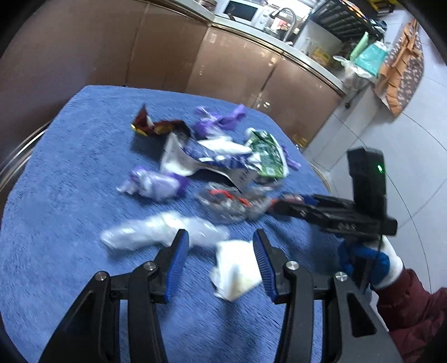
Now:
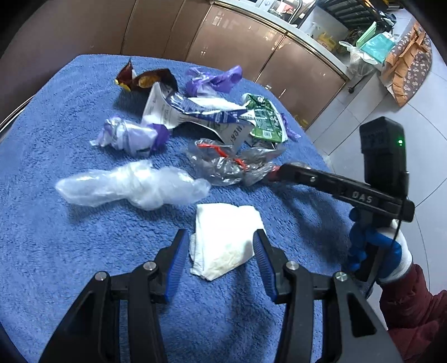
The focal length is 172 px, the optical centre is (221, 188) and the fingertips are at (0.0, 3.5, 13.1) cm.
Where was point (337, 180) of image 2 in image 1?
[322, 215]
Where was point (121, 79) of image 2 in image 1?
[138, 125]
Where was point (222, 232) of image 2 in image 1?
[238, 264]
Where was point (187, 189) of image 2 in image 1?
[212, 235]
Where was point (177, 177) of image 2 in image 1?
[204, 227]
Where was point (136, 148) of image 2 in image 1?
[161, 196]
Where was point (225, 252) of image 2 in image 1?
[241, 278]
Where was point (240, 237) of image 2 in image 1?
[252, 267]
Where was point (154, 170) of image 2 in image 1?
[184, 221]
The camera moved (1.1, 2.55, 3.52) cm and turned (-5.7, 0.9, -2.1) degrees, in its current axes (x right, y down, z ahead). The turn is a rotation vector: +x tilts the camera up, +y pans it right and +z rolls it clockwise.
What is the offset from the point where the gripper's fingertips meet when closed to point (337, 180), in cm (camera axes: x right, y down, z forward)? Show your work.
Match in image 1: (322, 215)
Lens distortion: too large to triangulate
Estimated depth ≈ 13.7 cm
Right of the camera ≈ 11.1 cm
Down from the camera ≈ -0.8 cm
Offset = (right, down, depth) - fingertips = (11.1, -0.8, 13.7) - (0.0, 3.5, 13.1) = (11.1, -4.3, 0.6) cm
Would closing now pinch that exact spot? no
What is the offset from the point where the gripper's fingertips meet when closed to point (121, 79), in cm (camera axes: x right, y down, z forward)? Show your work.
Match in image 1: (138, 125)
Lens distortion: too large to triangulate
Estimated depth ≈ 15.2 cm
Right of the camera ≈ -12.2 cm
Down from the camera ≈ -13.3 cm
Offset = (right, down, depth) - fingertips = (-12.2, -13.3, 15.2) - (0.0, 3.5, 13.1) = (-12.2, -16.8, 2.1) cm
Would closing now pinch that exact spot? no
